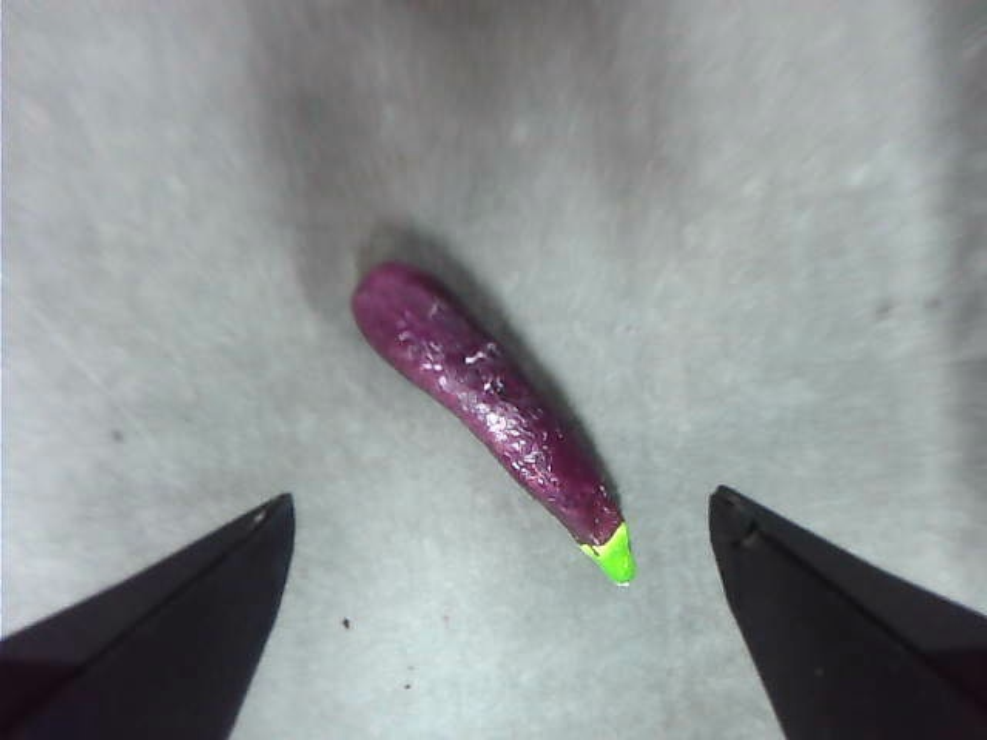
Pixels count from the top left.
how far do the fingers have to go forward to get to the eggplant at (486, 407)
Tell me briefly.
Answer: About 5.3 inches along the axis.
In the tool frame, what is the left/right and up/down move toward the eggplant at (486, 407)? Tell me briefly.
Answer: It's 0.3 inches to the left and 1.4 inches down.
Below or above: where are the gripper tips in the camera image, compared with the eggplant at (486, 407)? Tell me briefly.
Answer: In the camera image, the gripper tips are below the eggplant at (486, 407).
